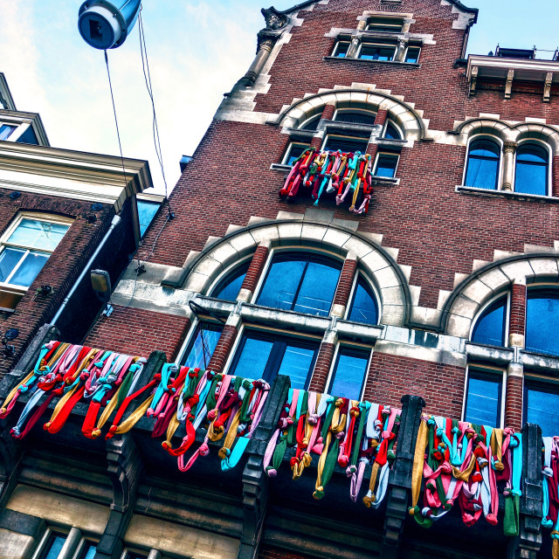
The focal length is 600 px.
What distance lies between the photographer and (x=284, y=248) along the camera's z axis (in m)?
13.0

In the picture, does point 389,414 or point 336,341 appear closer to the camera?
point 389,414

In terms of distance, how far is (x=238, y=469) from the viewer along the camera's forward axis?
8617mm

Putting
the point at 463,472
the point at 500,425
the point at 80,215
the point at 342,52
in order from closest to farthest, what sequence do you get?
the point at 463,472
the point at 500,425
the point at 80,215
the point at 342,52

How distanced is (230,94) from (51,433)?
35.4 ft

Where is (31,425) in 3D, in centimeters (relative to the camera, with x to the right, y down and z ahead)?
(-381, 225, 918)

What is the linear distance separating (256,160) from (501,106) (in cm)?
657

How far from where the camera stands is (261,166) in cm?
1467

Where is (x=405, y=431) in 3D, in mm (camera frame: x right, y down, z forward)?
(1732, 2092, 8188)

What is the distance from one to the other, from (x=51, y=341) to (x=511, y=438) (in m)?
7.48

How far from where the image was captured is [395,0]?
19531 mm

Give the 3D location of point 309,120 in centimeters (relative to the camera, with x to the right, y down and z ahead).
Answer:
(82, -430, 1619)

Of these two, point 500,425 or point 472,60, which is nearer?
point 500,425

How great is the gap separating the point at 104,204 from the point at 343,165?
561 centimetres

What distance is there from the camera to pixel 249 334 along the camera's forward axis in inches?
465

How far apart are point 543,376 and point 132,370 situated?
7.09m

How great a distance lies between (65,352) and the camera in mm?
9914

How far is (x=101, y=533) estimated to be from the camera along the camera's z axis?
8.99m

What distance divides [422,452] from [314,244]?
591cm

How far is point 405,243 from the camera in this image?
12.5 metres

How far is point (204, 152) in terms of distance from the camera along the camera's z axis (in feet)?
50.4

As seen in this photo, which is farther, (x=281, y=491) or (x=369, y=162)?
(x=369, y=162)

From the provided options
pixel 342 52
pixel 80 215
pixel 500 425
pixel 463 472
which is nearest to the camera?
pixel 463 472
